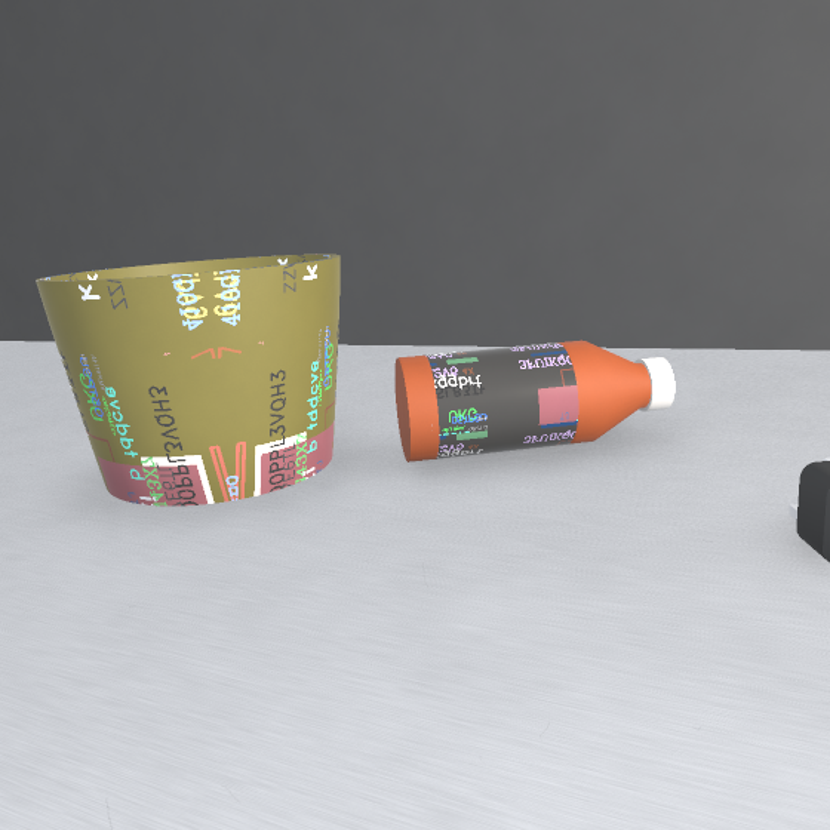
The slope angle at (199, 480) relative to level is 82°.
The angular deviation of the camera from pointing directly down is 75°.
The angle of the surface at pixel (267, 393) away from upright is 8°.
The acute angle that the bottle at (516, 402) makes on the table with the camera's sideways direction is 9°.
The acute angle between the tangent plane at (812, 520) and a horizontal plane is 90°.
